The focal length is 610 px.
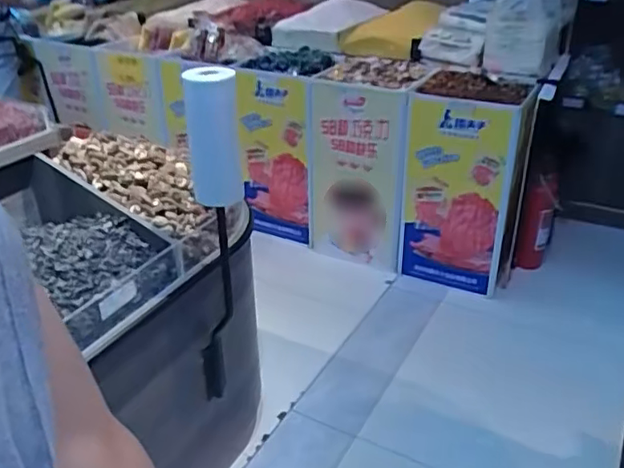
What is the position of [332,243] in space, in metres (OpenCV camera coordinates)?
(0.095, 0.043, 2.811)

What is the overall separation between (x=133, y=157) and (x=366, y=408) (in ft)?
3.760

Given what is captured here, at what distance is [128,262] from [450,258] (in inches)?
62.09

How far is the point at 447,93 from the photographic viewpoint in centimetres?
235.2

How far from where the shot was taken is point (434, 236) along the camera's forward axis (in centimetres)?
246.0

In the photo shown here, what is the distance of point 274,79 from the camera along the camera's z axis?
278.2 cm

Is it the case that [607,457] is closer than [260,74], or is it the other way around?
[607,457]

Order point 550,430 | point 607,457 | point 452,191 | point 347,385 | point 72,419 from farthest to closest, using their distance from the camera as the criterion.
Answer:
point 452,191 > point 347,385 > point 550,430 > point 607,457 > point 72,419

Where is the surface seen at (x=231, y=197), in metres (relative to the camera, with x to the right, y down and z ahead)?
(-0.165, -0.075, 1.237)

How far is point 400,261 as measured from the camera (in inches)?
104.98

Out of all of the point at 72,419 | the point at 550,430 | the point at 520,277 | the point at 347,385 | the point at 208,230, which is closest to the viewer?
the point at 72,419

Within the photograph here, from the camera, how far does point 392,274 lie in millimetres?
2687

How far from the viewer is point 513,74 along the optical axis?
2.410 m

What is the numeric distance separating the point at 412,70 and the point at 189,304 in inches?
61.12

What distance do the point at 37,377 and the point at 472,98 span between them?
84.82 inches

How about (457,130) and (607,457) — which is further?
(457,130)

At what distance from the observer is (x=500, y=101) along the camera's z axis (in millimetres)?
2124

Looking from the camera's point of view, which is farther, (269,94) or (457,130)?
(269,94)

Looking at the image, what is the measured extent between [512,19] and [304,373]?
155.7cm

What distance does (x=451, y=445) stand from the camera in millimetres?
1909

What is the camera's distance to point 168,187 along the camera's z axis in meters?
1.477

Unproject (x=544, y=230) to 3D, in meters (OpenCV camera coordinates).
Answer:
(0.945, -0.015, 2.456)

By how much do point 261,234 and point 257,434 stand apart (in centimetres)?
124.3
